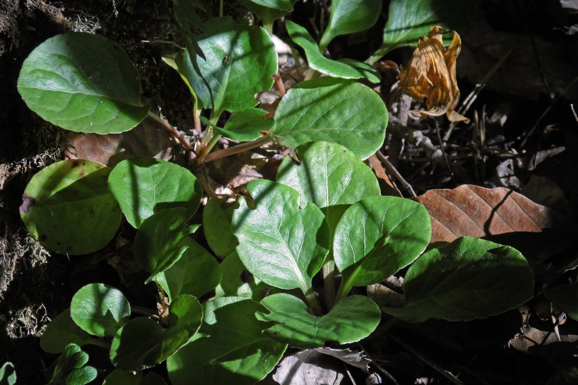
Say how far the brown dead leaf @ (x=498, y=220) is from the glossy green leaf @ (x=465, y=282). Roughly is fine. Don't use digits.
forty-seven millimetres
As seen in the photo, which lies farther from the camera: the brown dead leaf @ (x=498, y=220) or the glossy green leaf @ (x=465, y=282)?
the brown dead leaf
Can you estimate how wide the withered flower head @ (x=433, y=76) actually is? Roughly is fine. Don't use digits.
twenty-five millimetres
Where along the depth axis is the withered flower head @ (x=433, y=76), counting from the camera? Roughly is fine. Don't use digits.
two hundred seventy-one millimetres
Next: overall length of the glossy green leaf @ (x=465, y=282). Roughly is fine. Don't use digits.
fifty-five millimetres
